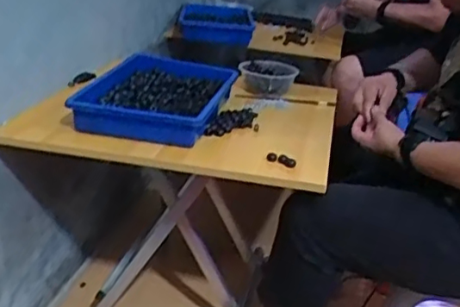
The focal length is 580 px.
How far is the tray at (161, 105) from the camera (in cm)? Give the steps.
Edges: (72, 95), (216, 115)
True size ≈ 30.3 cm
Apparent size = sqrt((216 - 72)^2 + (115 - 95)^2) = 145 px
Depth = focal length * true size / apparent size = 580 * 30.3 / 145 = 121.2 cm
